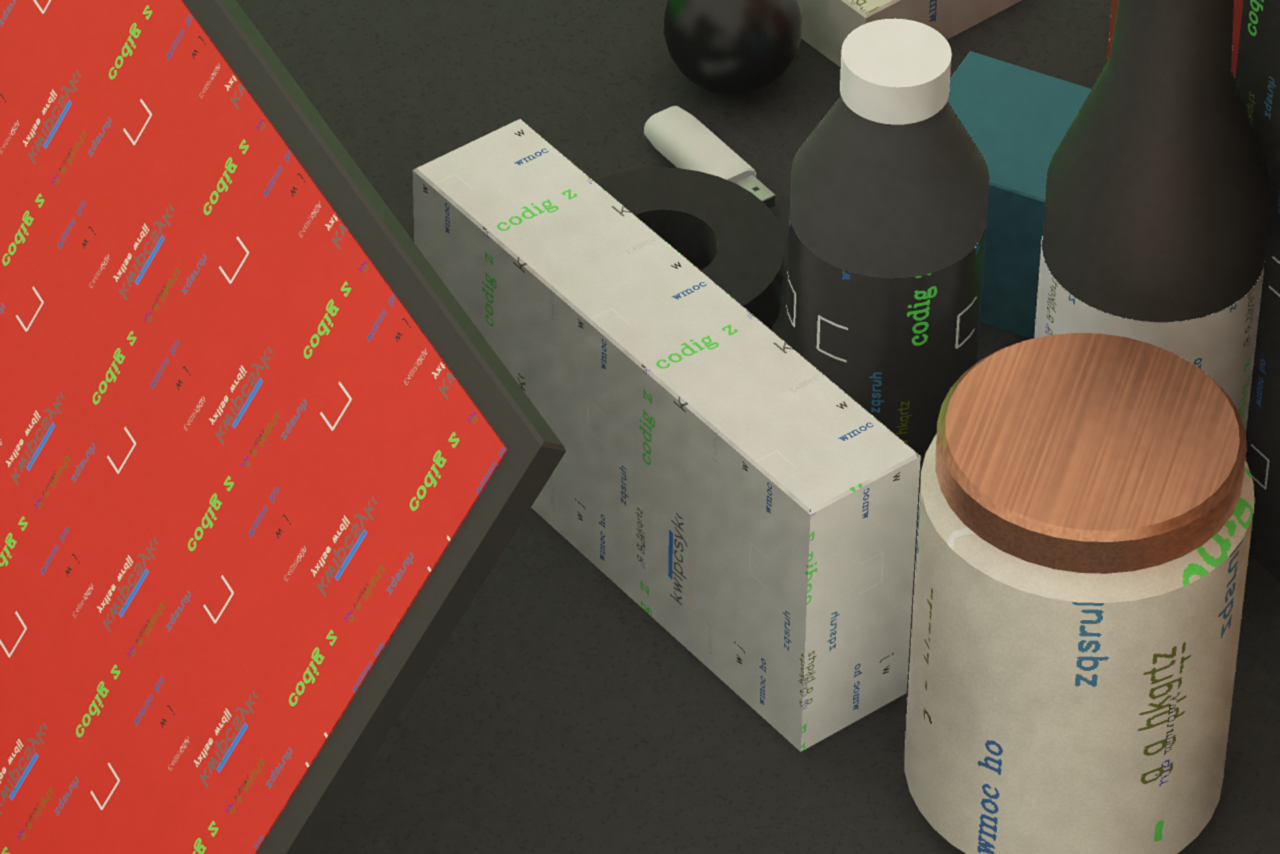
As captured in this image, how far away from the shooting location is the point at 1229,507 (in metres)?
1.437

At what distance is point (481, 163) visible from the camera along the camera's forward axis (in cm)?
158.4

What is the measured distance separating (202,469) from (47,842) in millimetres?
109

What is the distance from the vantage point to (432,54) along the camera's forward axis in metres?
1.764

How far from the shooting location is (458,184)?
62.07 inches

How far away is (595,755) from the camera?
153.8 cm

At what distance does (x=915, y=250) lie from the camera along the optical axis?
155.1 cm

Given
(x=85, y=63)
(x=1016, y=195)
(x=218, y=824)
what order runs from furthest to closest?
(x=1016, y=195) > (x=85, y=63) > (x=218, y=824)

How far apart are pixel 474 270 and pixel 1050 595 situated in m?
0.228

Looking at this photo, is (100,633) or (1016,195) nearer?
(100,633)

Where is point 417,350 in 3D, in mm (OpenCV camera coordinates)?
(-55, -19, 1383)

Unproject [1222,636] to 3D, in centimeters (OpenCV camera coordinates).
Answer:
(15.1, 5.4, 146.2)

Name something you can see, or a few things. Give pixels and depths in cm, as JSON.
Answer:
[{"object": "box", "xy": [685, 437], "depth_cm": 151.8}, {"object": "jar", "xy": [1077, 600], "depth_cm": 142.8}]

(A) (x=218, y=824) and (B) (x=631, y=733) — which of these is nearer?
(A) (x=218, y=824)

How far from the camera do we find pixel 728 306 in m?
1.539

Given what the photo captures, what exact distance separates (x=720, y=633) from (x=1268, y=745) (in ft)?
0.502

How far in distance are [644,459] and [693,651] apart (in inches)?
2.36

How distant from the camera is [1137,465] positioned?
1436 millimetres
